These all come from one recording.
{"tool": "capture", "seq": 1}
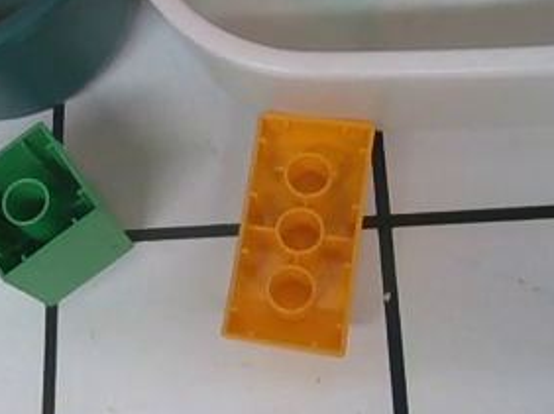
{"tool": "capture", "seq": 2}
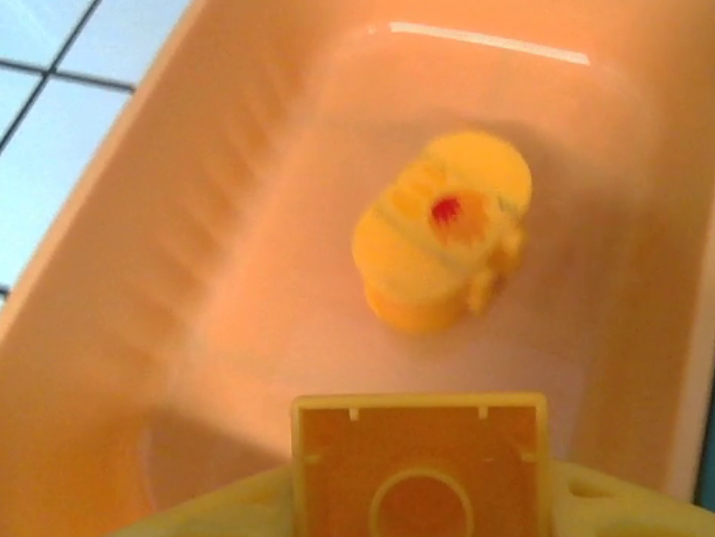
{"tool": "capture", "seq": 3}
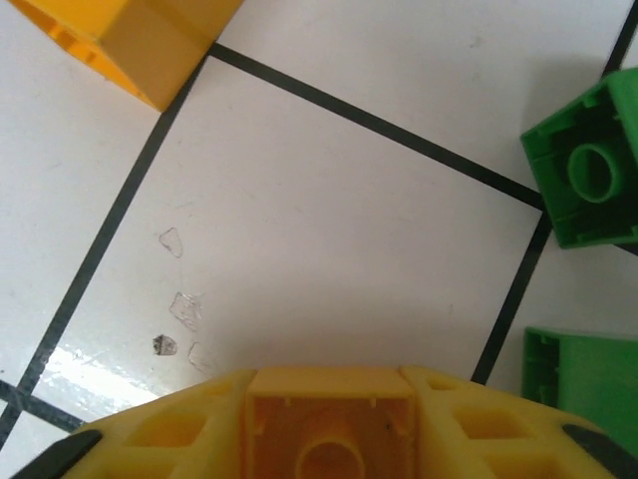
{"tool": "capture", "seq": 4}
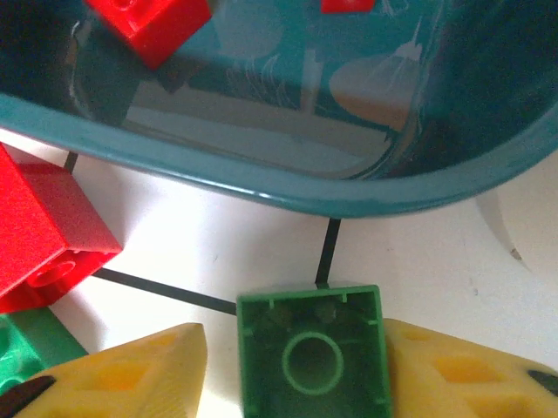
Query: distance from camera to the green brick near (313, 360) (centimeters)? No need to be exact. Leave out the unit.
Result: 8
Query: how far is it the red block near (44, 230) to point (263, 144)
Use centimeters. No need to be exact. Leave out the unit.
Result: 7
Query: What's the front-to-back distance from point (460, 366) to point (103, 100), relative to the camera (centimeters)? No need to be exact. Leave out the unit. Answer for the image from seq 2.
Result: 8
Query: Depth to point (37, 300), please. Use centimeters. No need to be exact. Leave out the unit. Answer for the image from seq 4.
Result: 11
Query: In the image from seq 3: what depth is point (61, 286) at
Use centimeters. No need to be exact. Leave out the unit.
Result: 10
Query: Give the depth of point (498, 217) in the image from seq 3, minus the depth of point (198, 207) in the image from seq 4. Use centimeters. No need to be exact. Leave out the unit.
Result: -2
